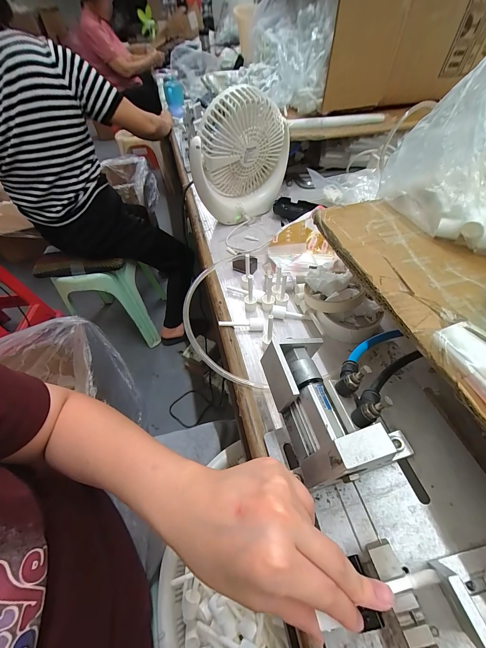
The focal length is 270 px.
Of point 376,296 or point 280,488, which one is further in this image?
point 376,296

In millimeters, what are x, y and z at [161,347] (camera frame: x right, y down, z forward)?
(-380, 112, 1251)

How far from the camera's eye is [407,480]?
221mm

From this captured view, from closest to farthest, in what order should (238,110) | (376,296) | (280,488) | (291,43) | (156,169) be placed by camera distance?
(280,488)
(376,296)
(238,110)
(291,43)
(156,169)

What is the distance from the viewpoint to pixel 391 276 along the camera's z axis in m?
0.245

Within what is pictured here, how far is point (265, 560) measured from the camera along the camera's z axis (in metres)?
0.136

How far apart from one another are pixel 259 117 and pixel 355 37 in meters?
0.306

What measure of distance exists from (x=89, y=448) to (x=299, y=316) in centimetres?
29.8

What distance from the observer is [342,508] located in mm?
226

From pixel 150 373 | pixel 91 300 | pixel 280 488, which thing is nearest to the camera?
pixel 280 488

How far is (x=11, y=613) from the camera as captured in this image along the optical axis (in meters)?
0.176

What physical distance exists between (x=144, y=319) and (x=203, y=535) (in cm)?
106.7

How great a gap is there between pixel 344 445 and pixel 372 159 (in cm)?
62.5

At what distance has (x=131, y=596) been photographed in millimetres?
294

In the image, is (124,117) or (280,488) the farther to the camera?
(124,117)

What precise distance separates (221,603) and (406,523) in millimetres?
257

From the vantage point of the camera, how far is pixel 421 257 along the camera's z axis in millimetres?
261

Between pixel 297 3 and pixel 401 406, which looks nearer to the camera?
pixel 401 406

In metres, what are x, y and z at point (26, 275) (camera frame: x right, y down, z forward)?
(-1.381, -0.306, 1.700)

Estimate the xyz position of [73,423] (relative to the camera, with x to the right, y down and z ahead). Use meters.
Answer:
(-0.164, 0.096, 0.257)

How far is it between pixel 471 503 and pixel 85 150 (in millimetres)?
1048

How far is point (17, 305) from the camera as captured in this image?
4.001ft

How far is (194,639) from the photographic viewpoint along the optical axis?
323mm
